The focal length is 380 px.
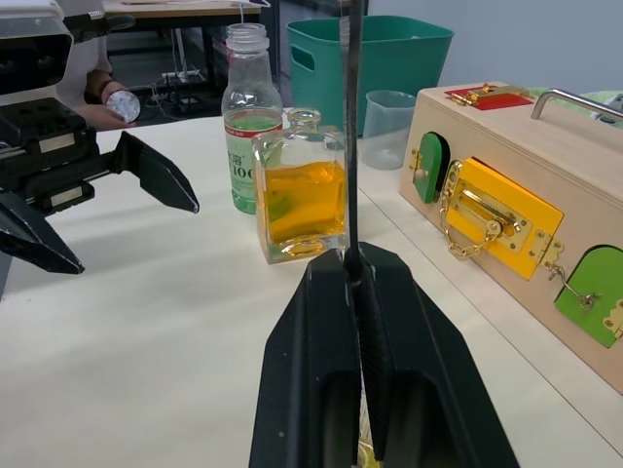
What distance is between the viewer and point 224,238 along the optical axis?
41.1cm

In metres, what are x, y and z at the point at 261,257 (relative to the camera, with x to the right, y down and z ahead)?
(-0.050, 0.027, 0.390)

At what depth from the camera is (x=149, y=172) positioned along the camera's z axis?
10.35 inches

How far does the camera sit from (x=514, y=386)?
0.934 feet

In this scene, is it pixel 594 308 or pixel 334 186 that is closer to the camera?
pixel 594 308

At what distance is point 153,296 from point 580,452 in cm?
34.4

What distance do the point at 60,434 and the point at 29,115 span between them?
0.655ft

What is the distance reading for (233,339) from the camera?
0.309 metres

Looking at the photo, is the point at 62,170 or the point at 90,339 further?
the point at 90,339

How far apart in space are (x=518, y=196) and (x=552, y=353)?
0.131 meters

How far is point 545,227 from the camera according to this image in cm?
30.7

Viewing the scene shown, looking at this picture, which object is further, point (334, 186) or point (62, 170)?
point (334, 186)

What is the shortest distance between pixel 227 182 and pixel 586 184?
38.4 centimetres

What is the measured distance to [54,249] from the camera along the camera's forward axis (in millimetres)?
175

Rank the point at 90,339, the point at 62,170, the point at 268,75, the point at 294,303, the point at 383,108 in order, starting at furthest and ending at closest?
the point at 383,108 > the point at 268,75 > the point at 90,339 > the point at 62,170 > the point at 294,303

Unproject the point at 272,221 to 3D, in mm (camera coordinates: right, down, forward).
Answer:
(-36, -9, 360)

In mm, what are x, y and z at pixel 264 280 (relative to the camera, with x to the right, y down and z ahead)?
(-44, 46, 365)

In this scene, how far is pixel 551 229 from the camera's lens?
30.2cm

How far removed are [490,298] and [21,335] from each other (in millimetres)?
402

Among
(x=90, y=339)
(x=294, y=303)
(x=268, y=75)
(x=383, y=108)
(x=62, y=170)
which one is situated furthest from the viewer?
(x=383, y=108)

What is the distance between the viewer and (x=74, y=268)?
18.0 centimetres

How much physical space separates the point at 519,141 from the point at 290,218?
0.692 feet

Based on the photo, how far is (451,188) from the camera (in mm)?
398
